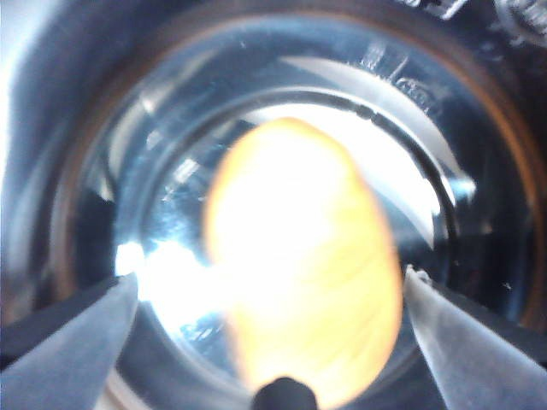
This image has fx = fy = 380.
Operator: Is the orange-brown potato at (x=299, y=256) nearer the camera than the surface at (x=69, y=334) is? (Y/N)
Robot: N
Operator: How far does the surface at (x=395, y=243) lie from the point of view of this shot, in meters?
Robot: Approx. 0.17 meters
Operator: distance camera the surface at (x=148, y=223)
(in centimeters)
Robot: Approx. 16 centimeters
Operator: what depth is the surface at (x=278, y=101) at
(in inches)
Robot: Approx. 7 inches
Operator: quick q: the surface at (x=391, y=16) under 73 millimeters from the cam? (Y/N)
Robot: N
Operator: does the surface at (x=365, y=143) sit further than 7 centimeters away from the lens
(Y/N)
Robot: Y
